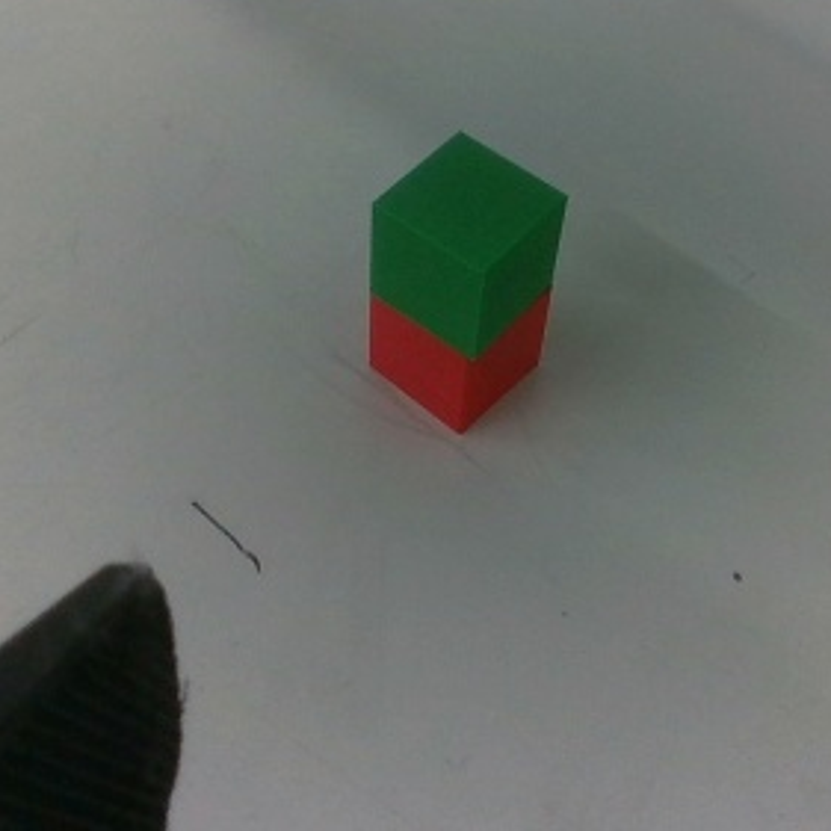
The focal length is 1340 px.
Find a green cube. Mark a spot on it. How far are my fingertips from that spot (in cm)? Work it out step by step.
Where the fingertips would meet: pixel (589, 652), depth ≈ 11.9 cm
Green cube: pixel (465, 223), depth ≈ 46.3 cm
Forward = object depth − fingertip depth = 46.3 − 11.9 = 34.4 cm
Right of the fingertips ≈ -2.4 cm
Down from the fingertips ≈ -5.7 cm
Total distance = √(forward² + right² + down²) = √(34.4² + (-2.4)² + (-5.7)²) = 35.0 cm
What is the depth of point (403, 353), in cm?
51.6
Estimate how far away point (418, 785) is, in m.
0.445
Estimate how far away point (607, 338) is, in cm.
56.4
